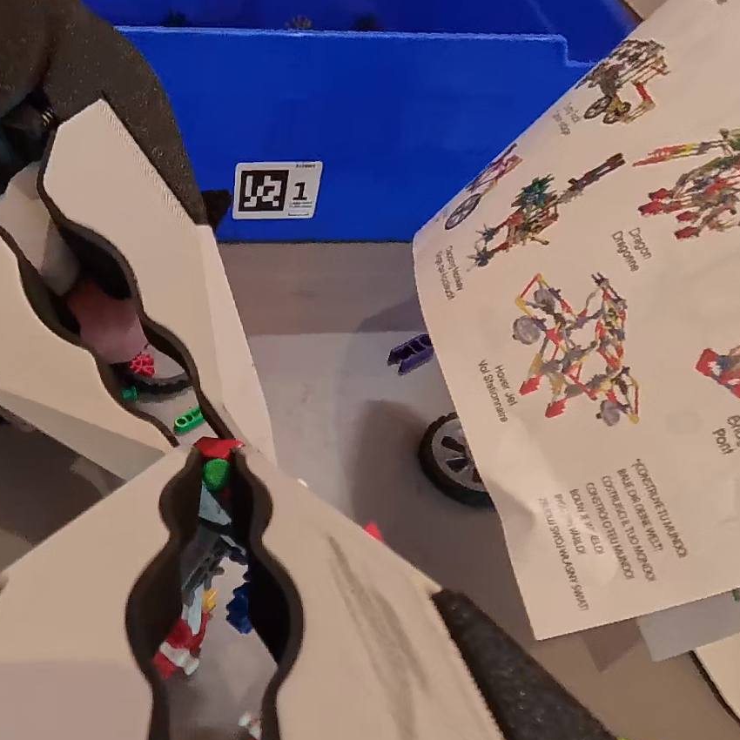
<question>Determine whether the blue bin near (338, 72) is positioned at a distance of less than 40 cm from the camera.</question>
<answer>yes</answer>
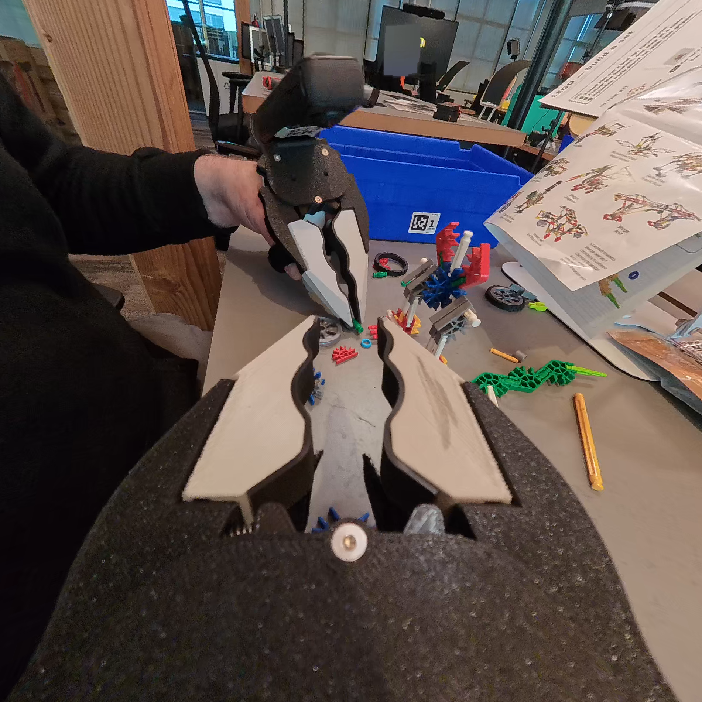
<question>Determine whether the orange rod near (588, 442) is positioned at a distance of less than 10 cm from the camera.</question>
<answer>no</answer>
